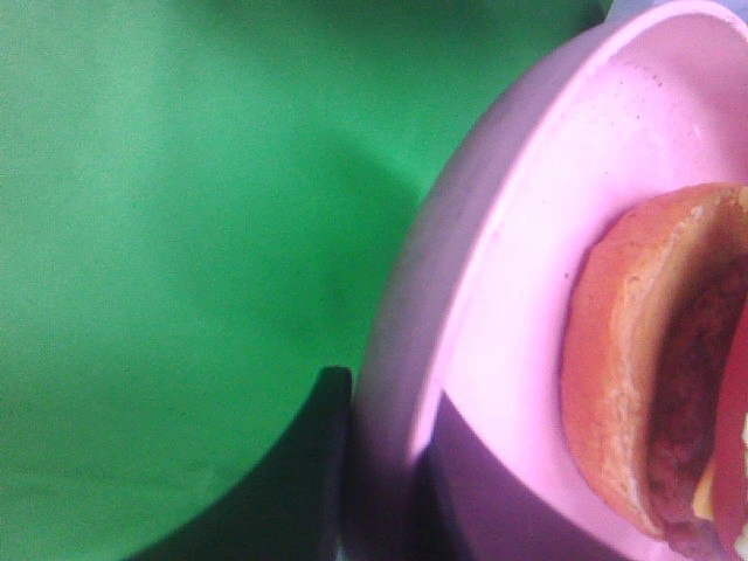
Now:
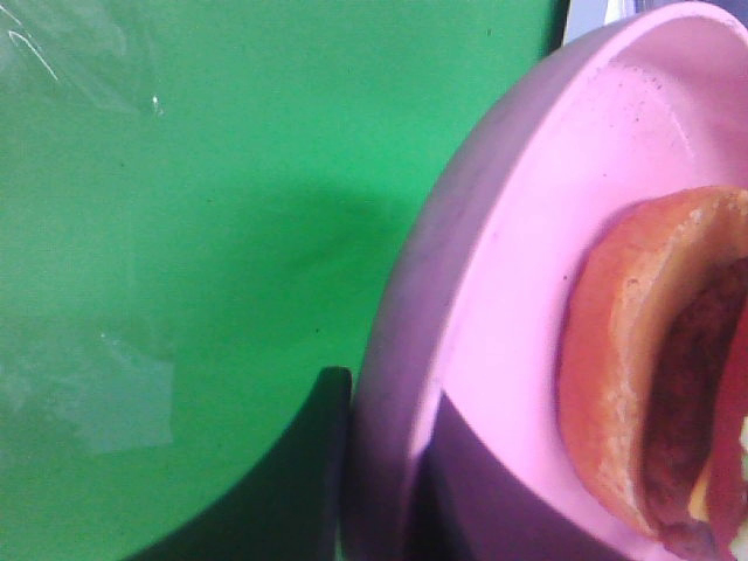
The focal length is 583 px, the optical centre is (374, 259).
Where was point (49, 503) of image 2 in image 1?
out of view
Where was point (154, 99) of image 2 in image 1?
out of view
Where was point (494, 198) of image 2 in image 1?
moved
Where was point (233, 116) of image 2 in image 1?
out of view
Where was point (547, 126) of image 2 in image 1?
moved
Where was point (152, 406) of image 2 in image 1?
out of view
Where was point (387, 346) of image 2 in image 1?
moved
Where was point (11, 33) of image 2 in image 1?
out of view
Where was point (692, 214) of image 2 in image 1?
moved
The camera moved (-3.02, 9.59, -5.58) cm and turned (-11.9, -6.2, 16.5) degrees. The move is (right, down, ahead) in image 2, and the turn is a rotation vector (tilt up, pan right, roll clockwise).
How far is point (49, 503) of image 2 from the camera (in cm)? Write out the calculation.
In image 1: out of view, so can't triangulate
Estimated depth ≈ 22.8 cm
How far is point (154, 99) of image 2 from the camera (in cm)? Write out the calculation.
In image 1: out of view, so can't triangulate
Estimated depth ≈ 23.2 cm
